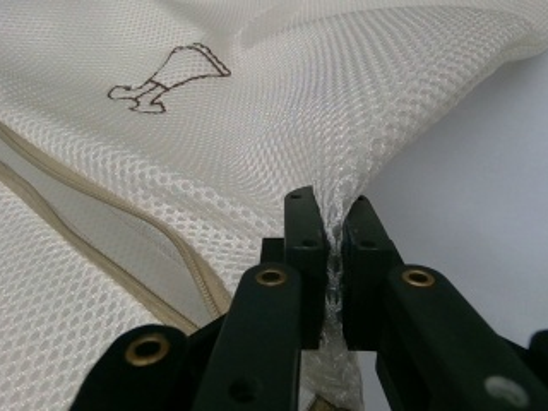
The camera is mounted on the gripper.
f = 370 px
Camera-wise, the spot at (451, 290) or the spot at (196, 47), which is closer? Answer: spot at (451, 290)
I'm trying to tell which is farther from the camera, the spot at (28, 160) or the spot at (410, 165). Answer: spot at (410, 165)
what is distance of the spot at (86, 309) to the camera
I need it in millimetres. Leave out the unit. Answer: 119
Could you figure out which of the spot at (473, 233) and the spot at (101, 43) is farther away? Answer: spot at (101, 43)
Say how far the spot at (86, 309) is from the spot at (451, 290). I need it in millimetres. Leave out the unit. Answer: 107
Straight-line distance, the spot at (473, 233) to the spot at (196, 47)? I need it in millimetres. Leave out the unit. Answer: 196
